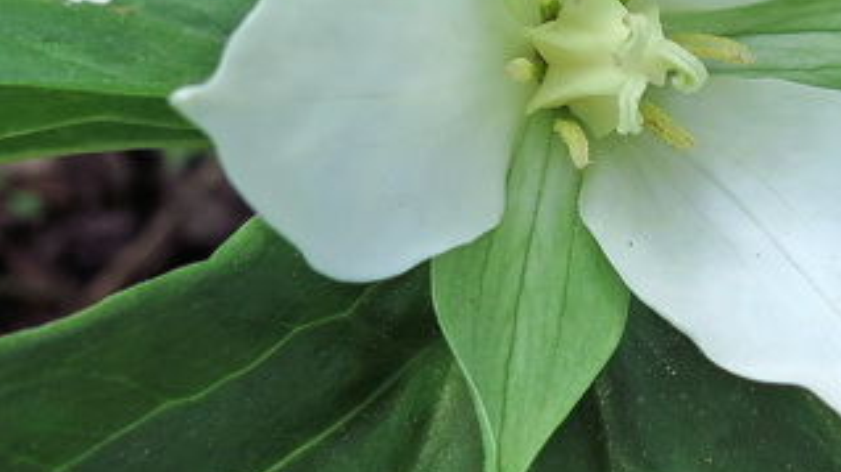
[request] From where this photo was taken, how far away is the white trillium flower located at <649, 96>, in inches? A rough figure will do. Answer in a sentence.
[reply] Seen from the camera, the white trillium flower located at <649, 96> lies at a depth of 6 inches.
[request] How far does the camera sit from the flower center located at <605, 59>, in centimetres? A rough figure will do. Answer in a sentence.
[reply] Along the camera's viewing axis, the flower center located at <605, 59> is 15 centimetres out.
